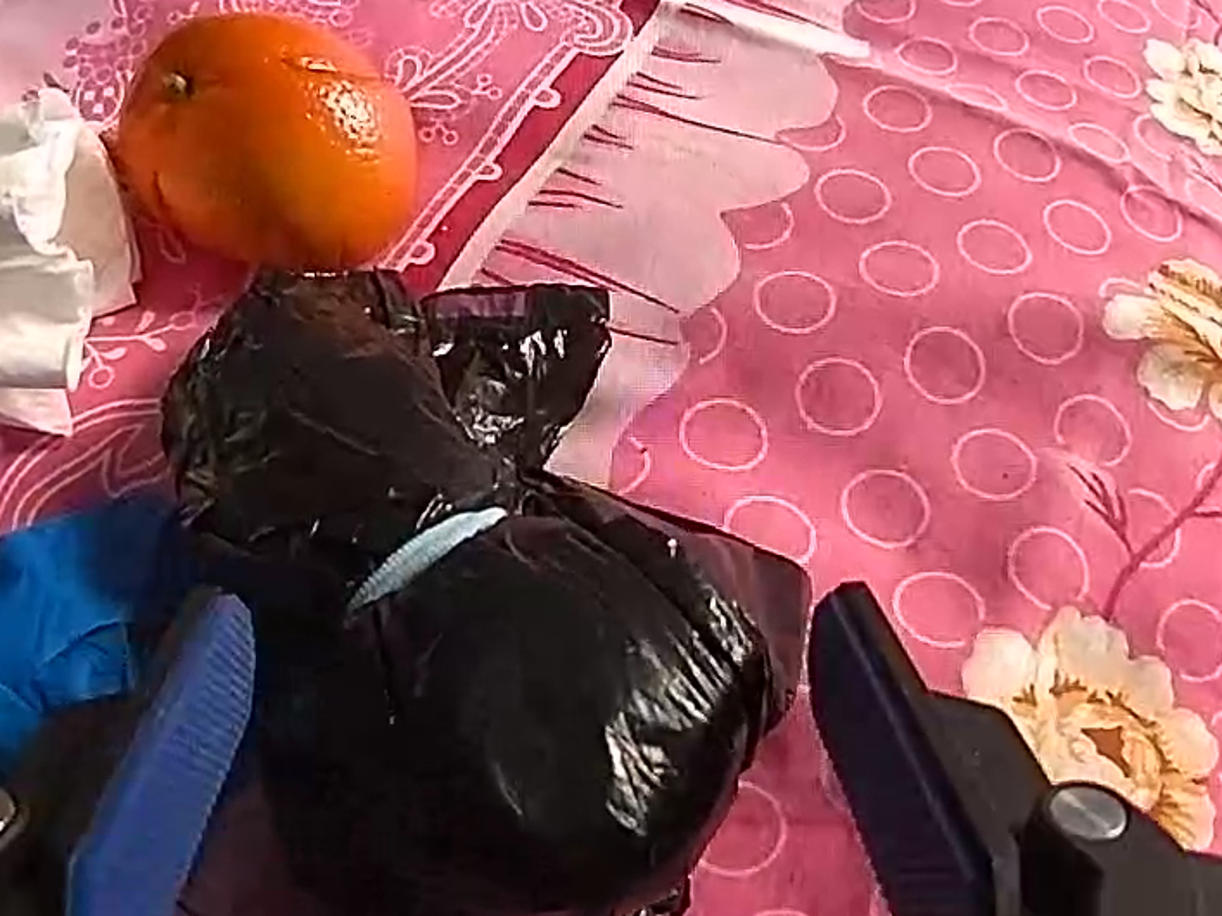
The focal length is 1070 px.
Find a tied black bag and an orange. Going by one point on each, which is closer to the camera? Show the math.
Tied black bag: pixel (503, 674), depth ~ 11.4 cm
Orange: pixel (270, 139), depth ~ 18.9 cm
Depths: 11.4 < 18.9
Answer: tied black bag
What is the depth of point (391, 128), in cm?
20.2
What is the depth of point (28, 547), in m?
0.152
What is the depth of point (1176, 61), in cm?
23.0
